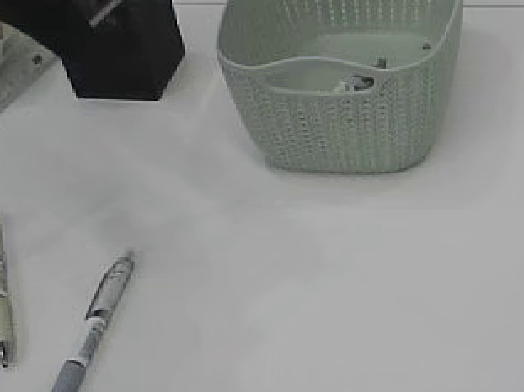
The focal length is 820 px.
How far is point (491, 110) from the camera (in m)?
0.610
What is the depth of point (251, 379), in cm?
46.9
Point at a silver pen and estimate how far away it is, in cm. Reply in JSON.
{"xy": [110, 290], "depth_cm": 51.1}
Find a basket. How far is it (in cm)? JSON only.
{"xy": [339, 41], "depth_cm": 68.8}
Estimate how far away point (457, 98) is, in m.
0.623
